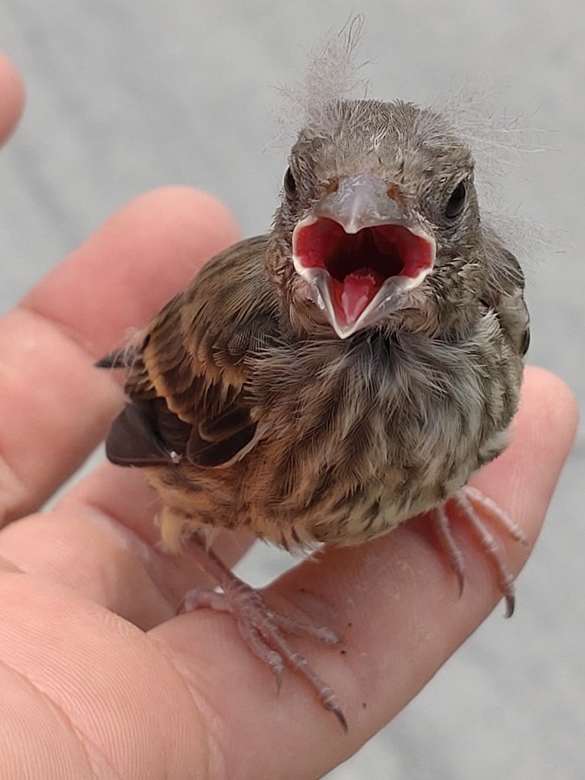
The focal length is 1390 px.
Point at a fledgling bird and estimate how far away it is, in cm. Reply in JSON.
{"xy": [335, 364], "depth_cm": 15.2}
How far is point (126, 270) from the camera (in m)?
0.219
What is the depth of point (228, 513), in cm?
17.1
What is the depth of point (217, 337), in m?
0.163
